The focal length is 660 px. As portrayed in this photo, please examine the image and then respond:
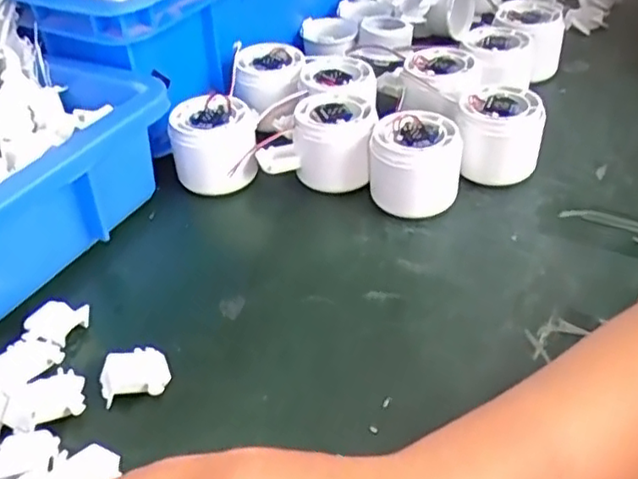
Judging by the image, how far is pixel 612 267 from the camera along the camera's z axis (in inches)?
15.27

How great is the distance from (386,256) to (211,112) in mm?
157

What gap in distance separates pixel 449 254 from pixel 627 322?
0.132m

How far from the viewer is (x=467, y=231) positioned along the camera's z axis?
42.1 cm

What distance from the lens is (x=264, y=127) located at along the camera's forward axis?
50.3 centimetres

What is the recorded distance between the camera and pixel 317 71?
0.494m

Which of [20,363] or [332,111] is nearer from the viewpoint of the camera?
[20,363]

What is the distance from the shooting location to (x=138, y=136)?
1.387 feet

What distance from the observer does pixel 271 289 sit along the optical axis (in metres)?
0.397

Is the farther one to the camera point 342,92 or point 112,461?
point 342,92

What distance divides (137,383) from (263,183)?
0.579 ft

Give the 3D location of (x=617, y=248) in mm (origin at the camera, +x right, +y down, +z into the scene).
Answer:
(182, 5, 404)

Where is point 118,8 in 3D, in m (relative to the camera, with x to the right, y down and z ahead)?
(-0.128, -0.147, 0.422)

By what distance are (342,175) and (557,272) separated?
15.0 centimetres

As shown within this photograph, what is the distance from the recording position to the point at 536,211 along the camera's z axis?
1.425 feet

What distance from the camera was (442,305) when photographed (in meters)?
0.368

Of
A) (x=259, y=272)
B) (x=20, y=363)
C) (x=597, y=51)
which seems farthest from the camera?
(x=597, y=51)

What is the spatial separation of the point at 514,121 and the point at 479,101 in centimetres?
3.4

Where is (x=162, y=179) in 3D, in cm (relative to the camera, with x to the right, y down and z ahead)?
(-11.1, -4.2, 46.9)

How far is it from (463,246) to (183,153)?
7.68 inches

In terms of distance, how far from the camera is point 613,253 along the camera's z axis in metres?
0.400

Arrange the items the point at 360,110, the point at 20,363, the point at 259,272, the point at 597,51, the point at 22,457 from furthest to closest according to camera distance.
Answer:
the point at 597,51, the point at 360,110, the point at 259,272, the point at 20,363, the point at 22,457

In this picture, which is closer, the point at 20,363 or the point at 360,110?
the point at 20,363
